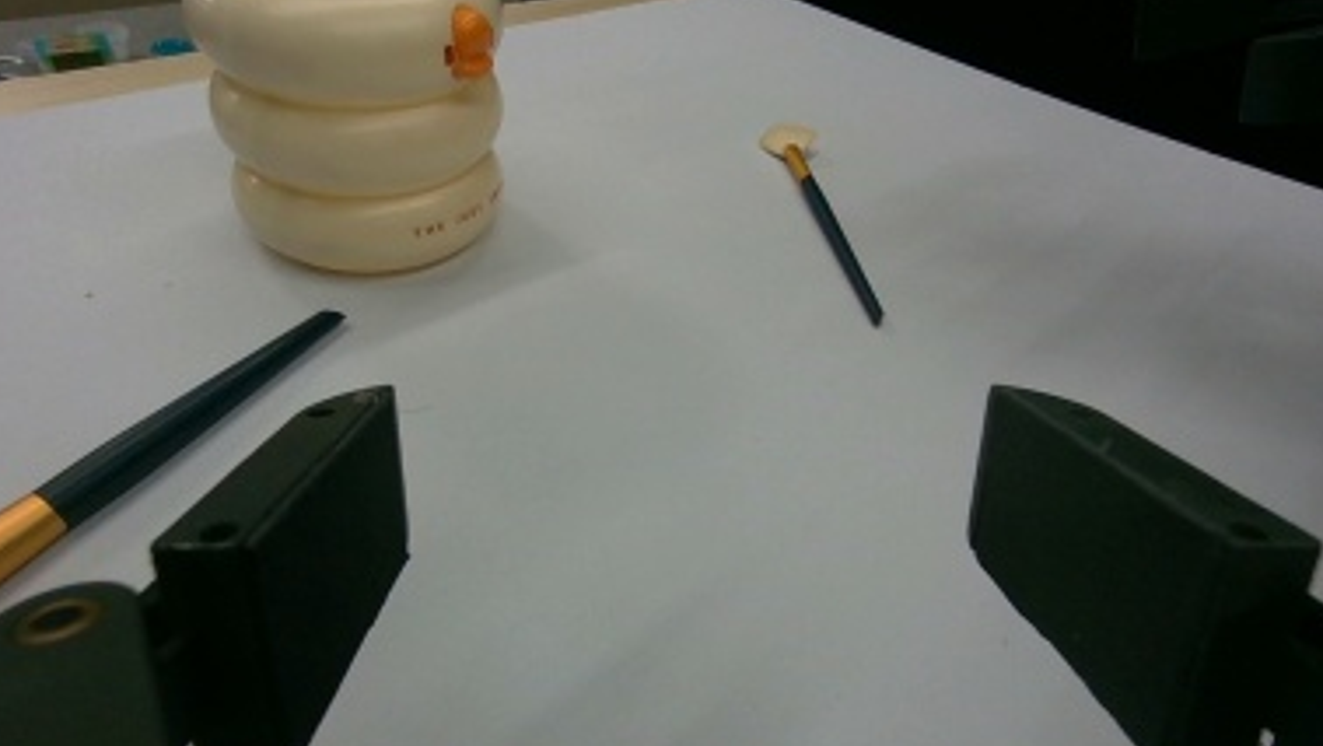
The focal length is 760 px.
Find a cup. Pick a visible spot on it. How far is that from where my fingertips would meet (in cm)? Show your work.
Where the fingertips would meet: pixel (694, 425), depth ~ 11.4 cm
Cup: pixel (355, 113), depth ~ 24.1 cm
Forward = object depth - fingertip depth = 24.1 - 11.4 = 12.7 cm
Right of the fingertips ~ -9.7 cm
Down from the fingertips ~ -9.1 cm
Distance = sqrt(forward**2 + right**2 + down**2) = sqrt(12.7**2 + (-9.7)**2 + (-9.1)**2) = 18.4 cm
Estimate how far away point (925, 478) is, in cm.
24.3
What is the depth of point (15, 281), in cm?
25.7
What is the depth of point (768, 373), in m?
0.271
